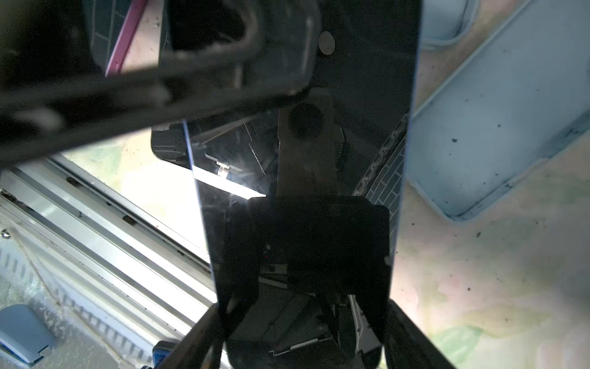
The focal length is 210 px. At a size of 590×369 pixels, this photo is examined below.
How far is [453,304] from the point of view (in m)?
0.15

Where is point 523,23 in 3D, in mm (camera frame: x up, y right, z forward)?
(92, 128, 120)

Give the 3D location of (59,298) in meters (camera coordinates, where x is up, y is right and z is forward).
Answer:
(-0.103, -0.253, 0.218)

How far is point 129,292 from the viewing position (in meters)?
0.20

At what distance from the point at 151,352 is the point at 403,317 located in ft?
0.84

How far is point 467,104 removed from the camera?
5.17 inches

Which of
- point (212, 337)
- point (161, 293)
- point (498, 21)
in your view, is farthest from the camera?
point (161, 293)

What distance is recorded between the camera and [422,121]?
0.14 meters

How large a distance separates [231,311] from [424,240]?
0.14m

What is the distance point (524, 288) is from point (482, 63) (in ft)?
0.47

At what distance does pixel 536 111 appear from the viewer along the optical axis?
0.413 ft

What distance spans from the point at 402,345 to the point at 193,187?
0.559 ft

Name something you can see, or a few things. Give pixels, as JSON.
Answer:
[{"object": "phone", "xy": [319, 166]}]

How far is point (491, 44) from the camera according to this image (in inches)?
4.88

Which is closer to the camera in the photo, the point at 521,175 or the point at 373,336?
the point at 373,336

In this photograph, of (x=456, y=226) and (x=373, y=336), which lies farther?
(x=456, y=226)

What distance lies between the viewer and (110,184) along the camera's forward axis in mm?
189

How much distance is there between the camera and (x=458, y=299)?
0.15 metres
